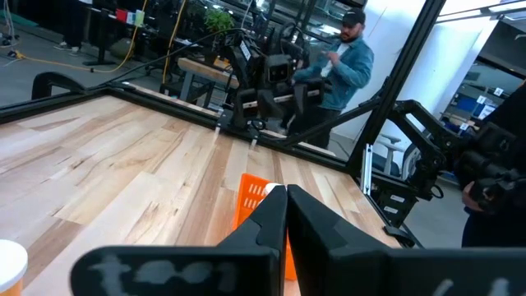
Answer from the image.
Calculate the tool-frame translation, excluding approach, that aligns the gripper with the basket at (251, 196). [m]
0.034 meters to the left, then 0.159 meters down
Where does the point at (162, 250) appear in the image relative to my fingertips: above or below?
below
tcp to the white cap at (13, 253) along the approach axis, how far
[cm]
4.7 centimeters
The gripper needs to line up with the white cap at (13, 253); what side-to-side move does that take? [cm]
18.0 centimeters to the left
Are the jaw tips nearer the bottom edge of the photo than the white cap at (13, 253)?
no
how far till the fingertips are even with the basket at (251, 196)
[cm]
28.3 centimeters
